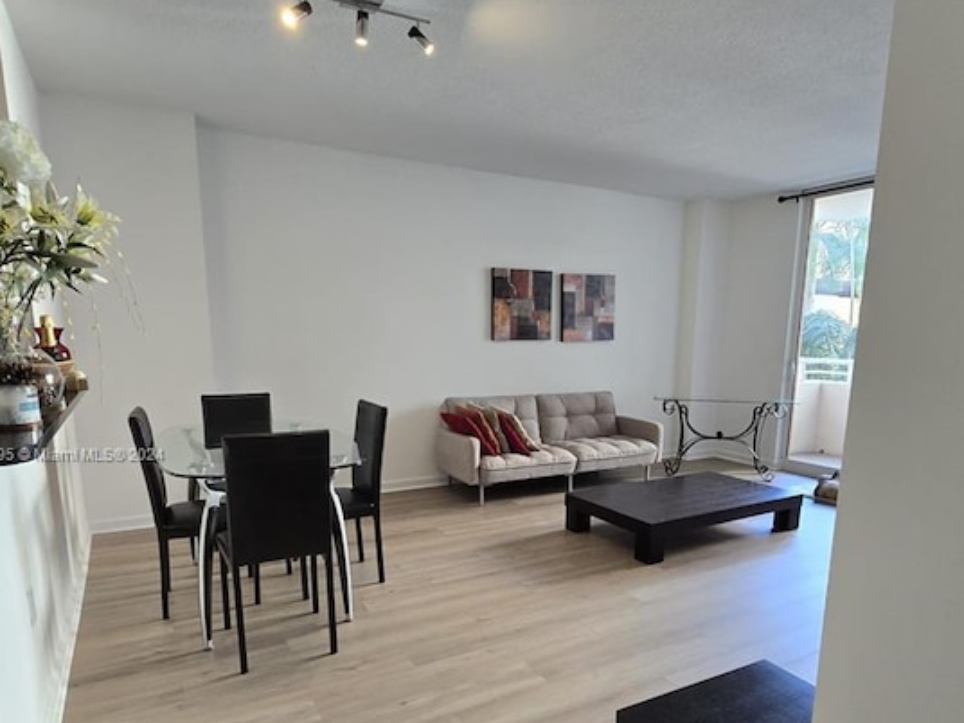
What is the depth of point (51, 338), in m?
2.453
